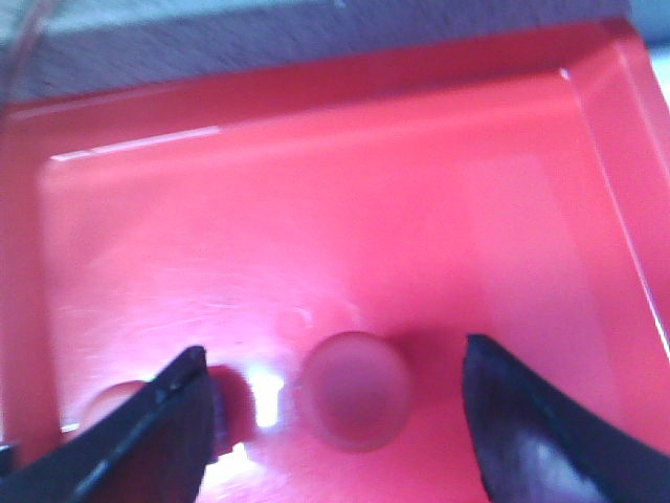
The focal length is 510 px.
(1) What's the distance from my viewpoint to the surface at x=412, y=193?
Solution: 259 millimeters
(2) Of the surface at x=277, y=118 and the surface at x=380, y=37, which sits deeper in the scene?
Solution: The surface at x=277, y=118
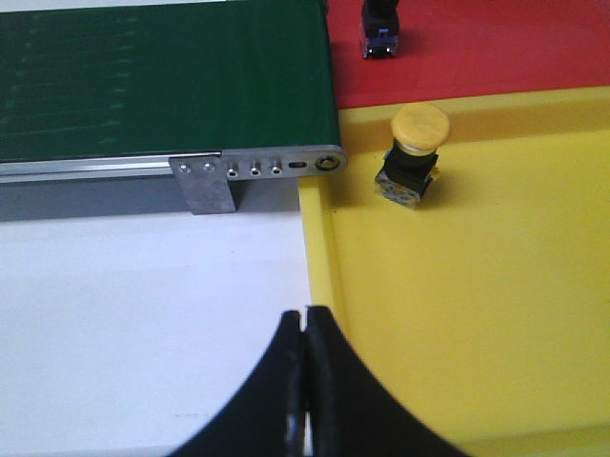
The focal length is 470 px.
(3) What's the distance from my viewpoint to the surface at x=557, y=256?
Solution: 330 millimeters
(4) Of the surface at x=21, y=236 and the surface at x=548, y=71, which sits deeper in the scene?
Solution: The surface at x=548, y=71
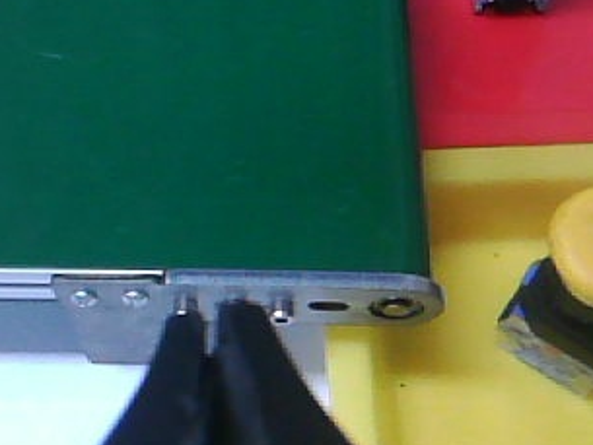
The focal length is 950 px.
(5) What's the distance from my viewpoint to the surface at x=168, y=416?
Solution: 88 millimeters
(6) Of the surface at x=502, y=18 and the surface at x=137, y=247, which sits deeper in the scene?
Solution: The surface at x=502, y=18
